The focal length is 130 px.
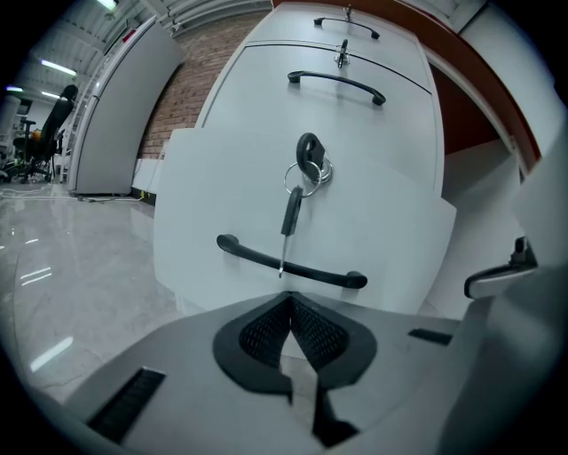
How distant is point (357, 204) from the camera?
0.12 m

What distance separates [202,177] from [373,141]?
0.19 m

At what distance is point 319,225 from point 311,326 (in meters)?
0.09

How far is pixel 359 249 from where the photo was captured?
126 millimetres

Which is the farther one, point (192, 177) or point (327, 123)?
point (192, 177)

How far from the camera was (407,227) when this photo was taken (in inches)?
4.61

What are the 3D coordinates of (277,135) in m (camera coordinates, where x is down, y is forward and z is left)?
(-0.094, 0.120, 0.008)

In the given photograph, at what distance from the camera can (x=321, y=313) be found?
2.96 inches

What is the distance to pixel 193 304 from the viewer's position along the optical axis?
16.0 cm

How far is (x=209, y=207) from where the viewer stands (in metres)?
0.13

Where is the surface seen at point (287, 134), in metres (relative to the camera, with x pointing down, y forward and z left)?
(-0.094, 0.119, -0.002)

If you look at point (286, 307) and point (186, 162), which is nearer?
point (286, 307)

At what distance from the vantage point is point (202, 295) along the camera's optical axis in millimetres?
152

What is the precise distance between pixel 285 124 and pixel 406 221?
164mm

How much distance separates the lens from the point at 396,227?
0.12 m

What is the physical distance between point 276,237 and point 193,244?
10.4cm

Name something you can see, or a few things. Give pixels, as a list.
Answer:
- black handle (294,266)
- key (306,165)
